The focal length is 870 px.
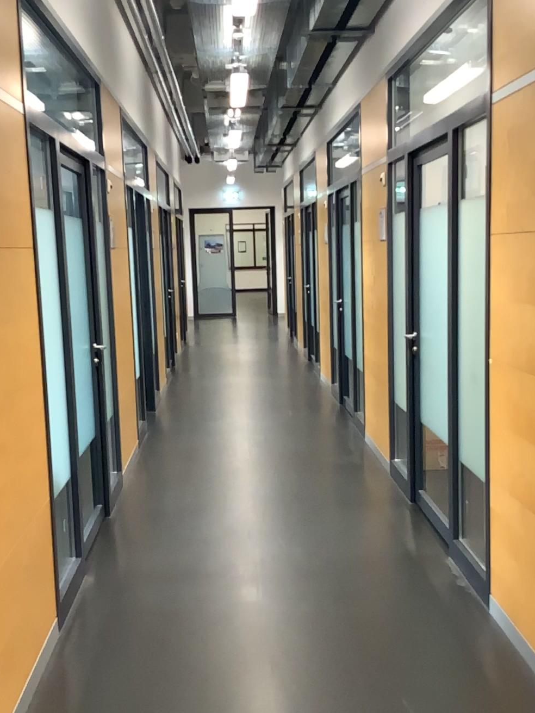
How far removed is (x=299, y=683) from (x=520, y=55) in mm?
2318

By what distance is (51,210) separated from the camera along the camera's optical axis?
3763 mm

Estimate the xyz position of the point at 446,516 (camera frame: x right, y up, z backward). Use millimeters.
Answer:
(965, -861, -4660)

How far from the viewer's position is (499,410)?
3328mm

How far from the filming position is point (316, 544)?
4.49m

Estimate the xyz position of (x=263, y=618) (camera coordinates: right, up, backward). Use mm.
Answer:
(-18, -1097, -3632)

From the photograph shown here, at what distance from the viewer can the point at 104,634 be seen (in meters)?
3.51

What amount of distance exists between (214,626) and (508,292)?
5.85ft

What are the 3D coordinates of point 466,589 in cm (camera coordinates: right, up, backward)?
(88, -103, -383)

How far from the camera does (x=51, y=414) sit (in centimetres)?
349

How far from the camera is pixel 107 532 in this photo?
4.81 meters

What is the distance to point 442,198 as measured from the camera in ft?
15.2

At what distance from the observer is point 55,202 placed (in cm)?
386

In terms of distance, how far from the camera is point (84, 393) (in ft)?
14.1
